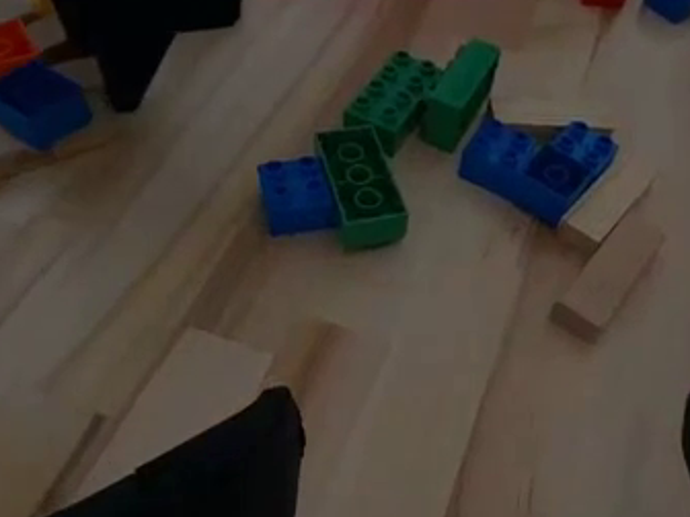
(1) How far does the tan wooden block at x=586, y=308 sit to either side of the jaws, in centimeters?
Solution: It comes to 5.7 cm to the right.
(2) How far off are the gripper fingertips from the small blue block at x=298, y=202, in centimeters?
Solution: It's 23.6 cm.
(3) if the hand moves 10 cm straight ahead, does it still fall short of the tan wooden block at x=586, y=308
Solution: yes
